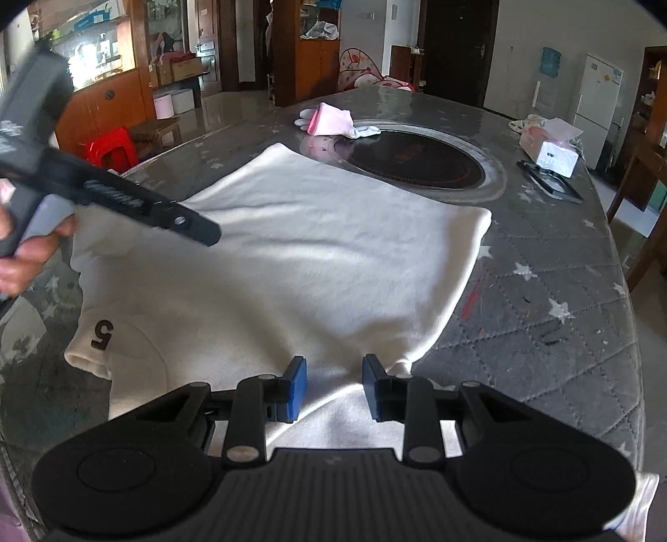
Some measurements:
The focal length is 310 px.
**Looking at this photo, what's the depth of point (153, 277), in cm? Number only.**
22.1

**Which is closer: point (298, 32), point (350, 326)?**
point (350, 326)

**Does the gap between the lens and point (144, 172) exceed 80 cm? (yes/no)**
no

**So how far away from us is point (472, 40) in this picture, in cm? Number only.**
281.1

